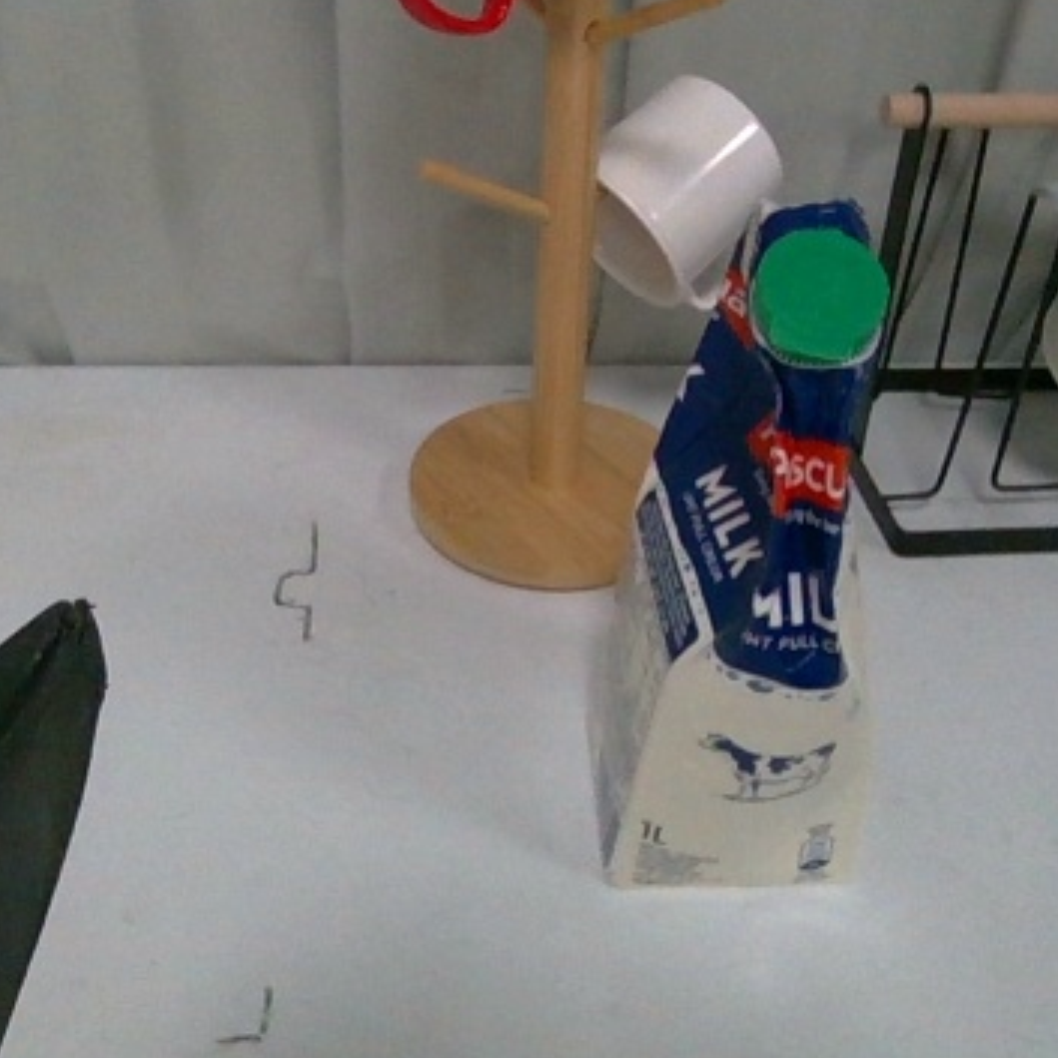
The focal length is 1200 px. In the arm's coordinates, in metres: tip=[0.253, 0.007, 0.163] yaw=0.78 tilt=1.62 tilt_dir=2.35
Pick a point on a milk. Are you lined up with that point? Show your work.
Milk: at (744, 612)
Going straight down, the gripper lands: below the picture
Offset right in the picture ≈ 0.064 m
Offset up in the picture ≈ 0.151 m
Picture right, in the arm's axes = (cos(yaw), sin(yaw)) = (cos(0.78), sin(0.78)) = (0.711, 0.703)
Picture up, in the arm's axes = (-sin(yaw), cos(yaw)) = (-0.703, 0.711)
Move = offset right × picture right + offset up × picture up = 0.064 × (0.711, 0.703) + 0.151 × (-0.703, 0.711) = (-0.061, 0.152) m
Target = tip + move = (0.253, 0.007) + (-0.061, 0.152) = (0.192, 0.159) m
Distance to move = √((-0.061)² + 0.152²) = 0.164 m
Lined up (within 0.02 m)? 0.164 ≥ 0.02, so no
